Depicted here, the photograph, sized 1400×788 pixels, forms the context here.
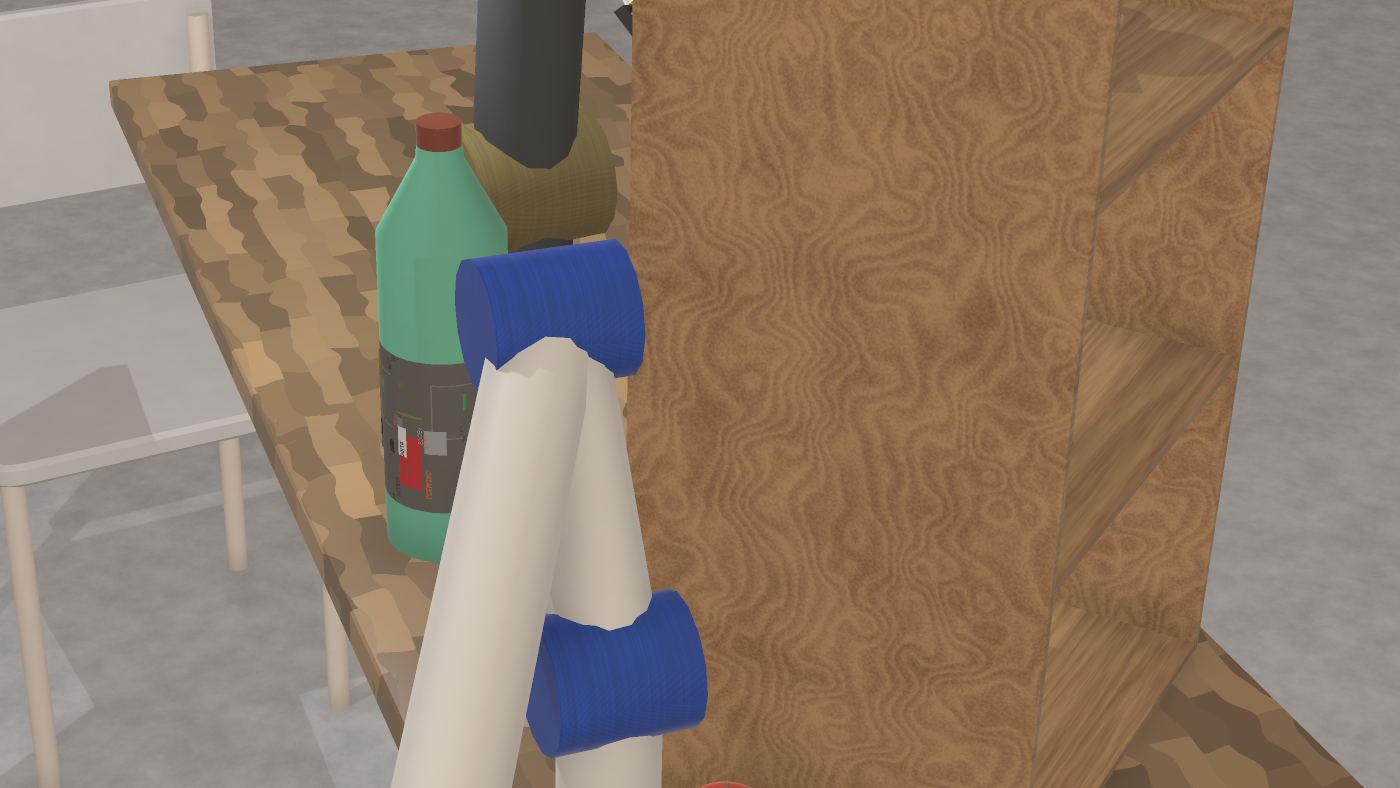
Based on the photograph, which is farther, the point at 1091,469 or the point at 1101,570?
the point at 1101,570

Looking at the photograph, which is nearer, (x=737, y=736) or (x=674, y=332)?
(x=674, y=332)

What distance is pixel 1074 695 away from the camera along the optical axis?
4.941ft

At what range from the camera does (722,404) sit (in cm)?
127.2

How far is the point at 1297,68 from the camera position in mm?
5334

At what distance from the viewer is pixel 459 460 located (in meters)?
1.602

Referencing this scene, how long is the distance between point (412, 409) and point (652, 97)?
44.0 centimetres

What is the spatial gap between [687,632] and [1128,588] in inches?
19.79

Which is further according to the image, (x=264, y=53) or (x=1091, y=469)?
(x=264, y=53)

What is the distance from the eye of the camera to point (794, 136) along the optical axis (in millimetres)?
1181

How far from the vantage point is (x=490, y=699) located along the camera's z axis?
106.8cm

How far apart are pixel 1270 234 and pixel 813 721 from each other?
336.1 cm

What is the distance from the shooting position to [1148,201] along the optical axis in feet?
4.760

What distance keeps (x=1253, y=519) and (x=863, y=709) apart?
92.53 inches

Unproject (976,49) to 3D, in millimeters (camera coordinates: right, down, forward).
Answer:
(131, -163, 1113)

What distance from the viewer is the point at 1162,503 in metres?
1.532

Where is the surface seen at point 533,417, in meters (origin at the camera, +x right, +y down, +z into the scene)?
(-0.080, 0.011, 1.131)

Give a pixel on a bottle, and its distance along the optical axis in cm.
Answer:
(425, 332), 155.5 cm
